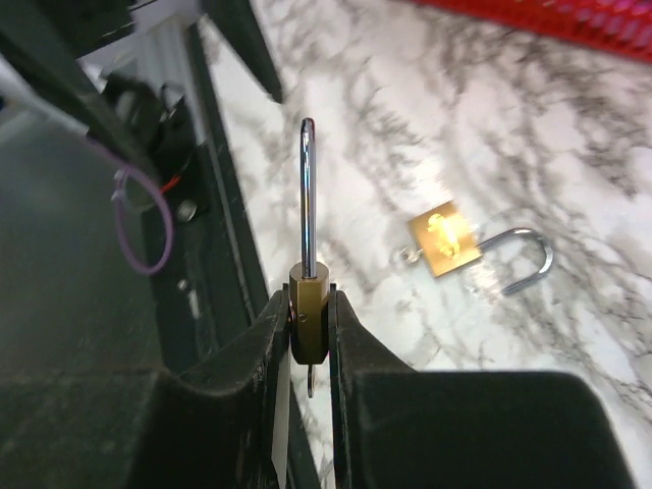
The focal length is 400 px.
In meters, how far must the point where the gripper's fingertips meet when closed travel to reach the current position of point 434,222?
0.291

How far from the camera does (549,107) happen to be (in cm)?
41.8

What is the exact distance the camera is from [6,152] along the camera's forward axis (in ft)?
2.454

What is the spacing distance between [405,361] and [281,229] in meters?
0.211

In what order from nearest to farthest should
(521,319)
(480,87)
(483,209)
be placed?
1. (521,319)
2. (483,209)
3. (480,87)

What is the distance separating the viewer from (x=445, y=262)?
39.9cm

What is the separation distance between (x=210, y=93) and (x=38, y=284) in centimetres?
40.0

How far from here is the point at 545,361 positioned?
1.172ft

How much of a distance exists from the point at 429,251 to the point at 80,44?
32.6cm

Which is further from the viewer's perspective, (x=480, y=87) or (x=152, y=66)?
(x=152, y=66)

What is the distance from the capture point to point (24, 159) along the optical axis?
72.1 cm

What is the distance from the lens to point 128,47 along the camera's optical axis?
0.697 meters

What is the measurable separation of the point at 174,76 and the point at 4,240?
407 mm

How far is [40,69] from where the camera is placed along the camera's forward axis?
0.486ft

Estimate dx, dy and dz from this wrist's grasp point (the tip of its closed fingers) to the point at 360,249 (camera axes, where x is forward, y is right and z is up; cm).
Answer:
(29.9, 4.1, 1.7)

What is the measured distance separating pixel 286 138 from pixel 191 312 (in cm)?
25.5

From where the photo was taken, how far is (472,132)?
0.440 meters

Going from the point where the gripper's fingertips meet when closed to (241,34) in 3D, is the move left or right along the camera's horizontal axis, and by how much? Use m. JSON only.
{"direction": "left", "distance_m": 0.032}

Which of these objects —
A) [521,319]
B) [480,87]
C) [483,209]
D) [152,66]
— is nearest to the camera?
[521,319]

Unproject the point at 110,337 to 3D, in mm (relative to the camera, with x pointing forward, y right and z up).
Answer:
(535, -294, -123)

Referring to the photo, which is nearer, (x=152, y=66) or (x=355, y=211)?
(x=355, y=211)

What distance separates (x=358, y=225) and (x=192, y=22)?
1.589 feet

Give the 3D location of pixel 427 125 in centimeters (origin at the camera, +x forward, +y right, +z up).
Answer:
(46.1, 11.4, 13.9)

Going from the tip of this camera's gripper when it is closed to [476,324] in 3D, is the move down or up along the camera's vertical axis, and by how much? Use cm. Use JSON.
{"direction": "down", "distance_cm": 5.6}

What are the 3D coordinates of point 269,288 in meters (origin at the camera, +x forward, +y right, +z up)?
(0.473, -0.070, -0.050)

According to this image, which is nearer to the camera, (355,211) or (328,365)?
(328,365)

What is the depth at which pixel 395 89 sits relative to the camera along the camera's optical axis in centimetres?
48.9
